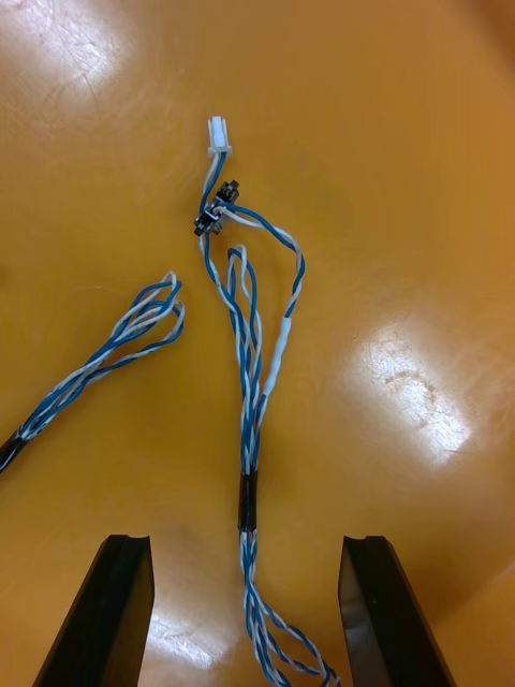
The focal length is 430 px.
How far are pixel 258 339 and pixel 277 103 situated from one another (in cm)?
6.1

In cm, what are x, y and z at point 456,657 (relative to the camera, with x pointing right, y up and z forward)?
(7.5, -11.3, 15.1)

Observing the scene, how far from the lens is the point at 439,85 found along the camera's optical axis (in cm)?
11.0

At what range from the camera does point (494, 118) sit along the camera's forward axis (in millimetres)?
113

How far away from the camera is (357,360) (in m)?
0.123

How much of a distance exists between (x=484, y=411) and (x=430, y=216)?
0.205ft

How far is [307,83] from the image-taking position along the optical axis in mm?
107

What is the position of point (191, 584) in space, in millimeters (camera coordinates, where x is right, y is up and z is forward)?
(-18, -77, 134)

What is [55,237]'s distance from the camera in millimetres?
109

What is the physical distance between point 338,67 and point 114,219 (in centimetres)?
6.9

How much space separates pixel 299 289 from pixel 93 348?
5.8cm

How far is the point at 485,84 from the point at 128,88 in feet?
0.304

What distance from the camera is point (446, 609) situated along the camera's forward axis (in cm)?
14.6

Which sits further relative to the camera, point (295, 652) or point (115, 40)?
point (295, 652)

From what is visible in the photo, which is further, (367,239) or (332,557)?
(332,557)

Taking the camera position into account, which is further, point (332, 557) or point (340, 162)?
point (332, 557)

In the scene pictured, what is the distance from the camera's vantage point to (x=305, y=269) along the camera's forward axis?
116mm

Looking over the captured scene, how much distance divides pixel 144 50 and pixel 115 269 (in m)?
0.054

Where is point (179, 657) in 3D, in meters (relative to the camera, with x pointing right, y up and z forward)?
(-0.023, -0.105, 0.139)

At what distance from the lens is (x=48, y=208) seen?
0.107 metres

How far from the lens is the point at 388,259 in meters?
0.118
